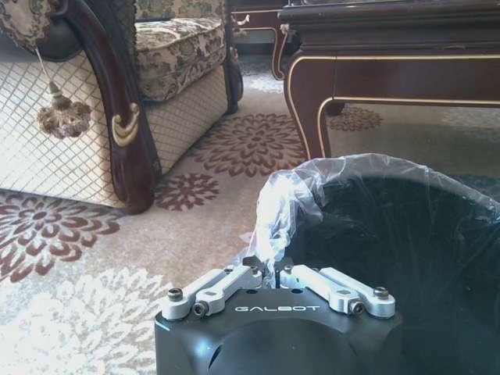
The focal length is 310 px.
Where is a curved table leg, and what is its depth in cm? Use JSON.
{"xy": [309, 74], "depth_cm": 71.9}
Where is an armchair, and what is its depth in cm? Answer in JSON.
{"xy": [151, 66], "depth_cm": 84.5}
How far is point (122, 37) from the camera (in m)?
0.745
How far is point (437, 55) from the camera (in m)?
0.617
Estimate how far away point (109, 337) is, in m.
0.606
